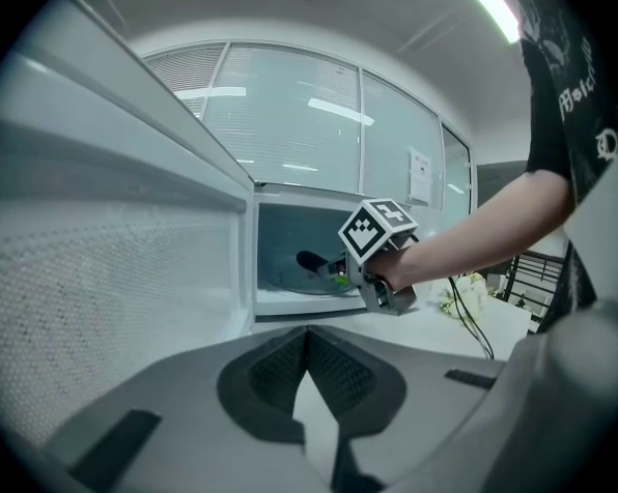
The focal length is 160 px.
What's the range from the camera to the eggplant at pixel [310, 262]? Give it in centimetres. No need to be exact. ~37 cm
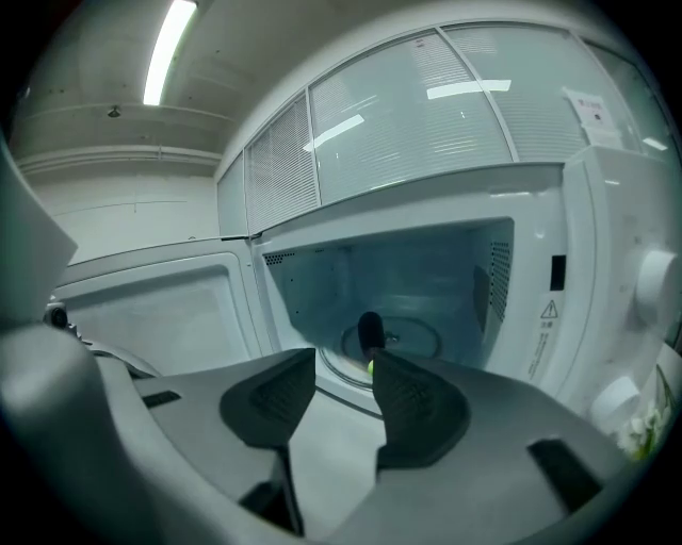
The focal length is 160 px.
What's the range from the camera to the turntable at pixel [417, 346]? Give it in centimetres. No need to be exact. ~23 cm
